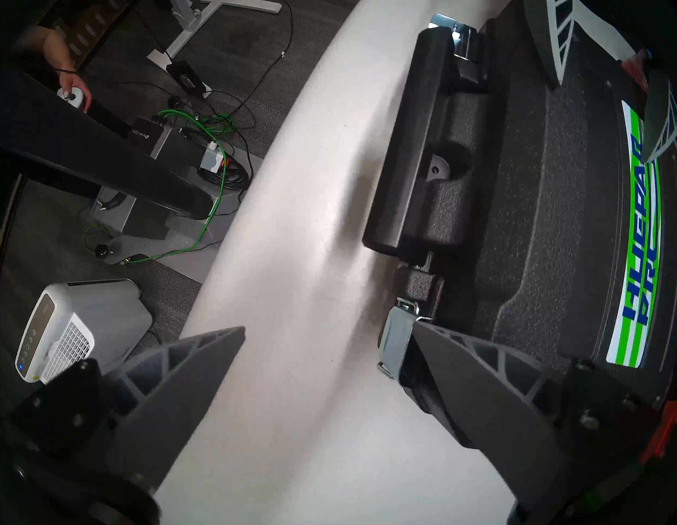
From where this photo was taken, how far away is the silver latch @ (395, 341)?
Roughly 13 centimeters
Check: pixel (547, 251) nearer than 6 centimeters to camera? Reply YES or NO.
NO
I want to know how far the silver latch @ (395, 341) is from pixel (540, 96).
Roughly 13 centimeters
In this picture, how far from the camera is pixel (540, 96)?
Roughly 10 centimeters
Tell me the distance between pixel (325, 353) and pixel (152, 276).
Roughly 112 centimeters
